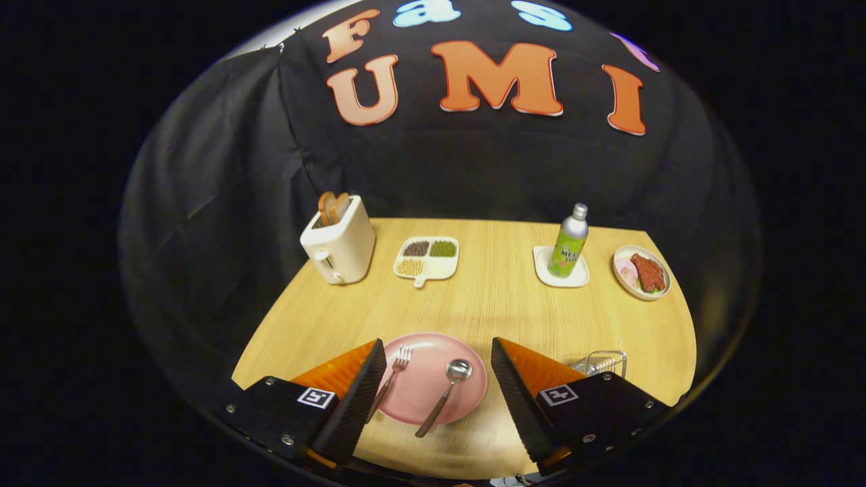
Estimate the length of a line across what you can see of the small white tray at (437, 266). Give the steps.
True span ≈ 16.1 cm
Edges: (394, 262), (457, 262)
Apparent span = 457 − 394 = 63 px
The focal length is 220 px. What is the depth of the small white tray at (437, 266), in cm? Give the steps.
Depth = focal length × true span ÷ apparent span = 220 × 16.1 ÷ 63 = 56.2 cm
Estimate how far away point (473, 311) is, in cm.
43.4
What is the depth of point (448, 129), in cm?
57.6
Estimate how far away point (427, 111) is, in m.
0.546
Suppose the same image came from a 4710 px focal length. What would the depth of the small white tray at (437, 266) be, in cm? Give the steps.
Depth = focal length × true span ÷ apparent span = 4710 × 16.1 ÷ 63 = 1203.7 cm
